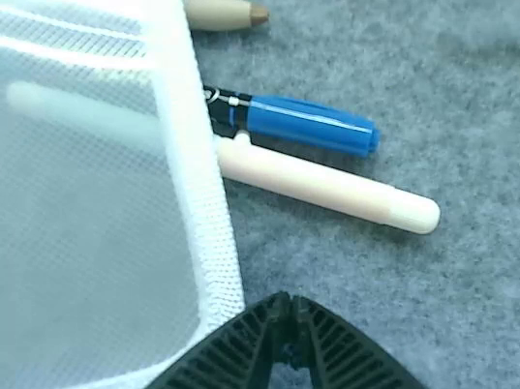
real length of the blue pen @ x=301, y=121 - 5 cm
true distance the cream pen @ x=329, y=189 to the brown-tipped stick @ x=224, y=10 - 7 cm
